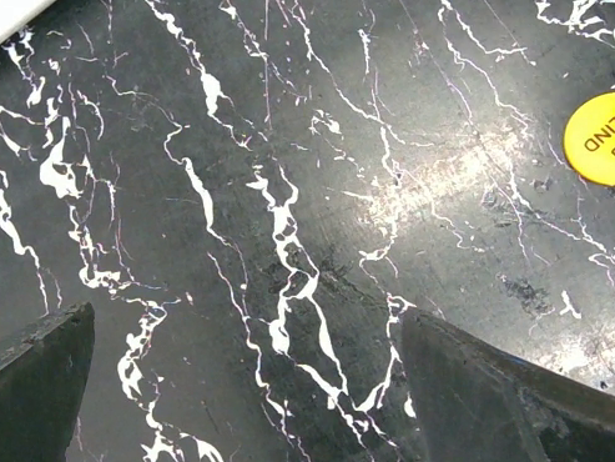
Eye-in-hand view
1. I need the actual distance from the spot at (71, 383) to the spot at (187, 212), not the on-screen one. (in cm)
22.6
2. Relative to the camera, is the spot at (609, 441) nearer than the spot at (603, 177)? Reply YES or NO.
YES.
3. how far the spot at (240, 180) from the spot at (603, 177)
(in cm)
20.1
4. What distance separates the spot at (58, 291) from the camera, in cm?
36.0
